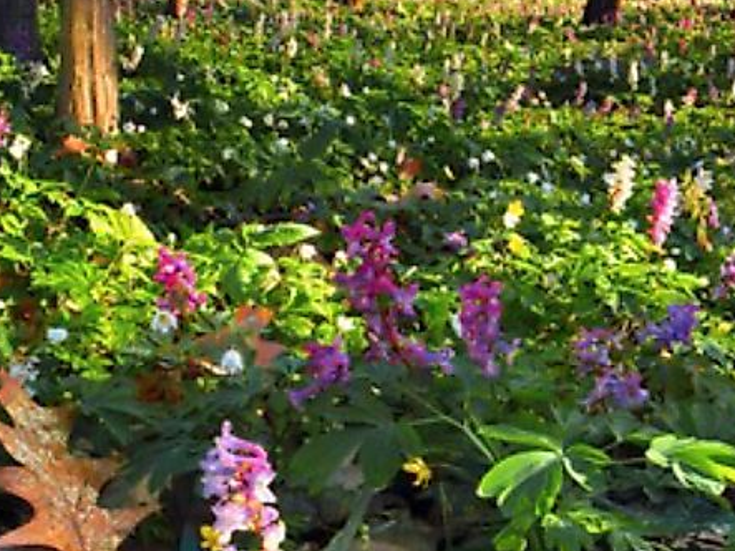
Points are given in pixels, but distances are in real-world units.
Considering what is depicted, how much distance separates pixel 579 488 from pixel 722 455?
19.2 inches

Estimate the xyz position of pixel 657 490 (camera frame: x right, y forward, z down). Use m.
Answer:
(0.63, 2.58, 0.47)

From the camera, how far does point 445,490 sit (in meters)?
2.54

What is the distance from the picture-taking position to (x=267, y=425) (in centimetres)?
266

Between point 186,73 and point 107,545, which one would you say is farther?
point 186,73

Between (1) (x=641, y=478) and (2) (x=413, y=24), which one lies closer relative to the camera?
(1) (x=641, y=478)

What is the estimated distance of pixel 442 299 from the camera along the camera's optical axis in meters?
3.24

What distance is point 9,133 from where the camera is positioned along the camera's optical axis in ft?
17.5

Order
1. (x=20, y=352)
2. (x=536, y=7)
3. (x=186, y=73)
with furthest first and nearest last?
1. (x=536, y=7)
2. (x=186, y=73)
3. (x=20, y=352)

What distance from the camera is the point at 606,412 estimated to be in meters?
2.66

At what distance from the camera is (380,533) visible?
2.48m

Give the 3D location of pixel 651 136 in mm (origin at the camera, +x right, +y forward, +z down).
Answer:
(1796, 7463, -876)

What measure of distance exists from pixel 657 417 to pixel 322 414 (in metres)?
0.85

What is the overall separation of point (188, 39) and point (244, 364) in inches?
292

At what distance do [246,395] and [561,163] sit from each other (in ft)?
14.4

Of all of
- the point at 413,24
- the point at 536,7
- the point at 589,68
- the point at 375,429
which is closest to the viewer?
the point at 375,429

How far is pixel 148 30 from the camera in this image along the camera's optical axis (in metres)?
10.1

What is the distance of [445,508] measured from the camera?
247 centimetres

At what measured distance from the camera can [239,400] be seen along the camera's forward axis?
97.7 inches

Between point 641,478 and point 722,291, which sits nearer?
point 641,478

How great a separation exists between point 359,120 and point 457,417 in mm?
4806

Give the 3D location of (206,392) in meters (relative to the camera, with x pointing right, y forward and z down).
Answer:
(-0.37, 2.87, 0.27)

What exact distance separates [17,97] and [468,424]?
15.6ft
